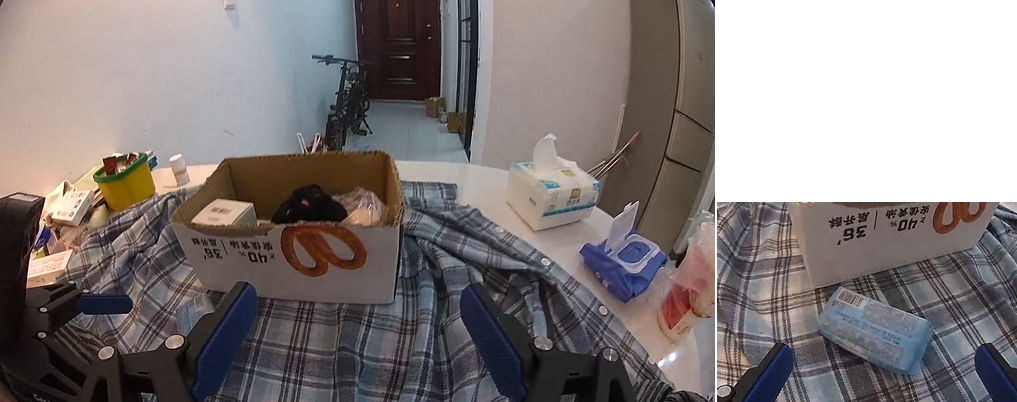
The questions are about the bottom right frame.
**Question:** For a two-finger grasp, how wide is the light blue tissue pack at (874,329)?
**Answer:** 4.3 centimetres

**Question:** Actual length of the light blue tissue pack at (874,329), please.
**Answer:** 8.2 centimetres

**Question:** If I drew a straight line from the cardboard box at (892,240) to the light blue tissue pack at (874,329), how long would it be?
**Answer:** 8.0 centimetres

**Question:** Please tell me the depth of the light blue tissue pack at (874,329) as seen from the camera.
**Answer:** 14.9 centimetres

